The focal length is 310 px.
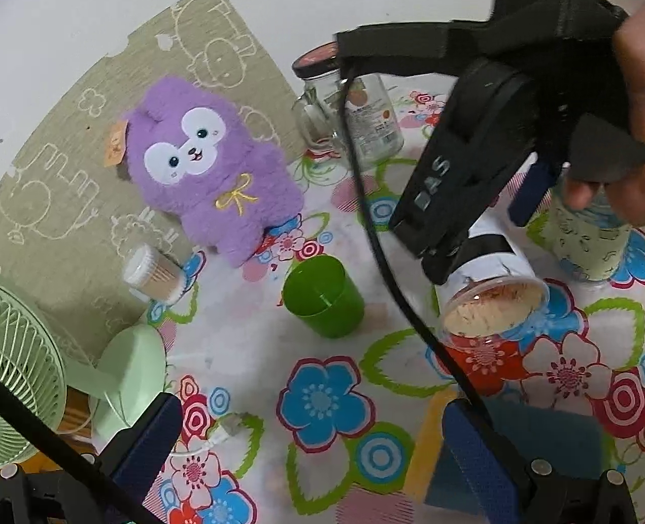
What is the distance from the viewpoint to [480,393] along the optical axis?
0.577 feet

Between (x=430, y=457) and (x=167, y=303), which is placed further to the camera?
(x=167, y=303)

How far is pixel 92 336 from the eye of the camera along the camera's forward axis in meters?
0.365

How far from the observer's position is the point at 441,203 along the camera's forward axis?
0.110m

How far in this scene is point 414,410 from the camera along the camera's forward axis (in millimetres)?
191

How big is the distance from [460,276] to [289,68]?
1.197 feet

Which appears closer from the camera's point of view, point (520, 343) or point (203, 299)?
point (520, 343)

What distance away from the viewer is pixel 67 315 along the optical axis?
0.327 m

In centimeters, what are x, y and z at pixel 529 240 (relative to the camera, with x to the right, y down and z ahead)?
(17.4, -2.4, 22.1)

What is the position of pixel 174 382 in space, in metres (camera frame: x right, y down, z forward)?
(-0.167, 0.130, 0.302)

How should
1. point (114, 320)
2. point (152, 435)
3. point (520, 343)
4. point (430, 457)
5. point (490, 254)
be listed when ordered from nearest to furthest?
point (152, 435), point (430, 457), point (490, 254), point (520, 343), point (114, 320)

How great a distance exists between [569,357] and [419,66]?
0.201m

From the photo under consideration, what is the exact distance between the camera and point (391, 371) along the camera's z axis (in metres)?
0.214

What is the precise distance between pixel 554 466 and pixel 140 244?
46.5 cm

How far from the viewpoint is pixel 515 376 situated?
17.2 centimetres

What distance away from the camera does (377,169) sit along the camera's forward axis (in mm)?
348

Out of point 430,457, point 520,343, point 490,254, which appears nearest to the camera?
point 430,457

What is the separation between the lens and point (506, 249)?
0.161 meters

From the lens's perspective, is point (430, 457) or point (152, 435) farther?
point (430, 457)

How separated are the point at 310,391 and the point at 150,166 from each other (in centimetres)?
26.6

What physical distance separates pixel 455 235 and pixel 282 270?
0.697 feet

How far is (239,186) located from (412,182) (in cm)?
22.6

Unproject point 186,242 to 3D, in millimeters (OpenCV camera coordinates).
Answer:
(-189, -31, 408)
